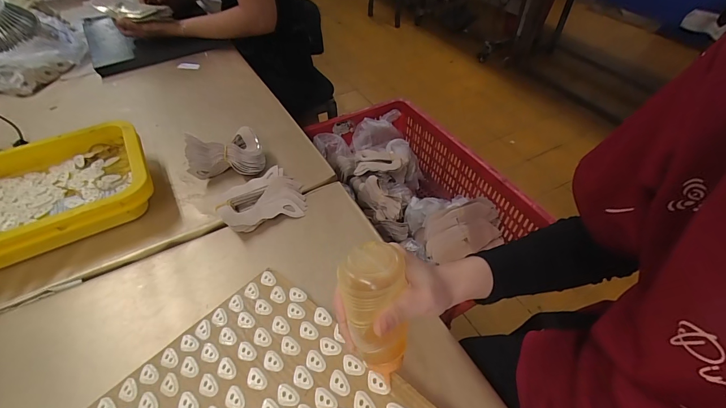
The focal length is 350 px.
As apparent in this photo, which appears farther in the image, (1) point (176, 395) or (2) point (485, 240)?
(2) point (485, 240)

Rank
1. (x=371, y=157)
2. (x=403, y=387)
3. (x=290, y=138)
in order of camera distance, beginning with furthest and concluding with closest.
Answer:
(x=371, y=157)
(x=290, y=138)
(x=403, y=387)

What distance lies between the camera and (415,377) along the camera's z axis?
0.37 meters

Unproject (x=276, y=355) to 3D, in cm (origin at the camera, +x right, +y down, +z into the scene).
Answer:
(-9.1, 15.9, 36.3)

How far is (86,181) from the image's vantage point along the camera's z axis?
0.53 metres

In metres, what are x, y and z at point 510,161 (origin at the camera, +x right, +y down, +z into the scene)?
(0.698, -0.202, 1.640)

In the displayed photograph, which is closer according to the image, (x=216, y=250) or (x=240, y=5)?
(x=216, y=250)

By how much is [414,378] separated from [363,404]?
75mm

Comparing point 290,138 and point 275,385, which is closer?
point 275,385

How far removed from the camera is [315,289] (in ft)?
1.41

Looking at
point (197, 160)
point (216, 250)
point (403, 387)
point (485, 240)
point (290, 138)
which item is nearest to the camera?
point (403, 387)

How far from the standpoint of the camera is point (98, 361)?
1.253 feet

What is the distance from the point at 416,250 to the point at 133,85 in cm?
72.4

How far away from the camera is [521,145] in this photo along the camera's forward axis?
1.70 metres

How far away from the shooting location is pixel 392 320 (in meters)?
0.26

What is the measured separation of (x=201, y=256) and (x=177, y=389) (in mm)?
171

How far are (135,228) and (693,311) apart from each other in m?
0.60

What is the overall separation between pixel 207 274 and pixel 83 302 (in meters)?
0.14

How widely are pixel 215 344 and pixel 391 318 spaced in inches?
9.03

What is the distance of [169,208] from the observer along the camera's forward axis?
1.713ft

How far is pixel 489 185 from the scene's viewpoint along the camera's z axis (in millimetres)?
828

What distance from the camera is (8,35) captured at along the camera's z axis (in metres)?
0.52

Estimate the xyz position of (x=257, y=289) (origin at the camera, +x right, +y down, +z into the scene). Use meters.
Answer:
(-0.131, 0.106, 0.431)
